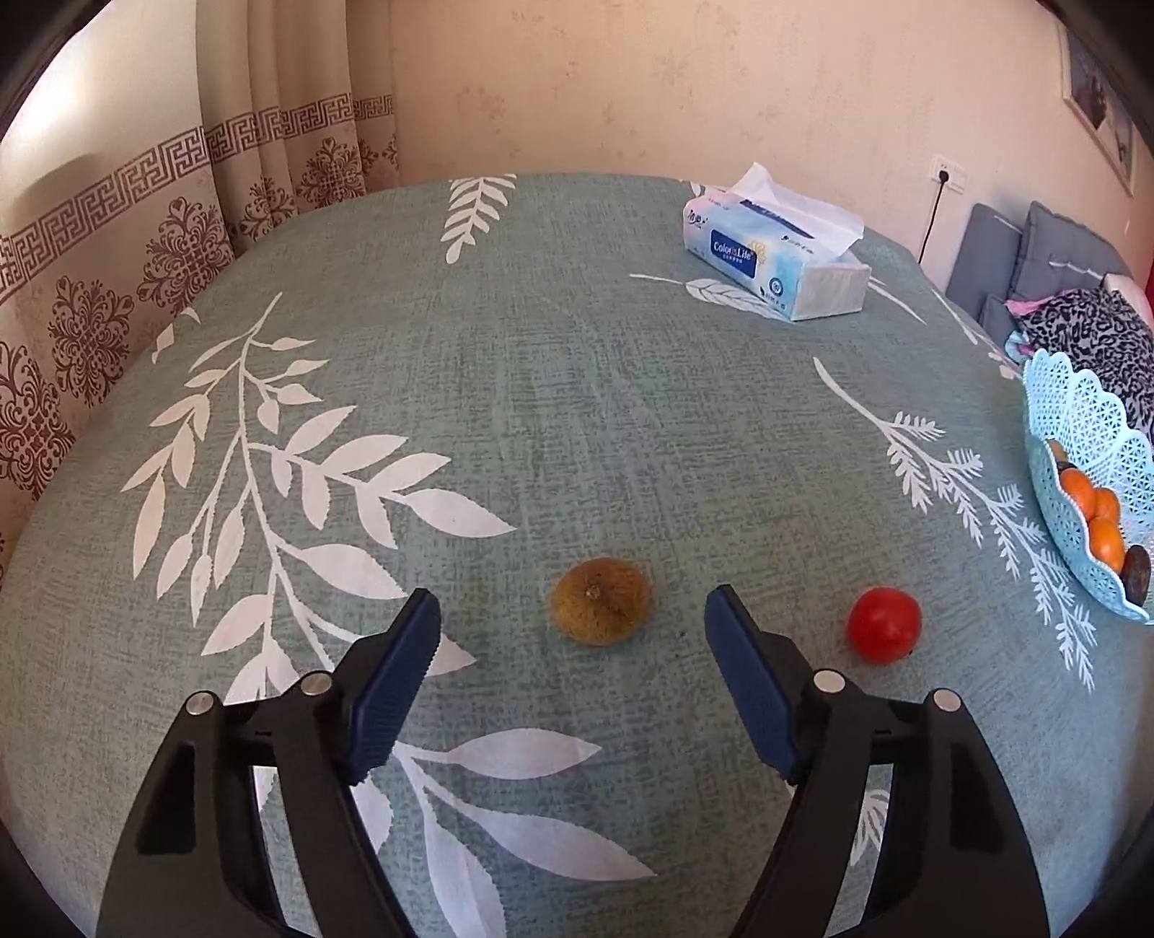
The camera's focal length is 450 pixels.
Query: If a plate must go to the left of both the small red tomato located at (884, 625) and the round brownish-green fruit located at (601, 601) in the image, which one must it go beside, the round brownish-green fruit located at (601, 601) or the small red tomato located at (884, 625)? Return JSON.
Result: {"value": "the round brownish-green fruit"}
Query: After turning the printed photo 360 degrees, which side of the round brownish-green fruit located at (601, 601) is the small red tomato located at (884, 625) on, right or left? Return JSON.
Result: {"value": "right"}
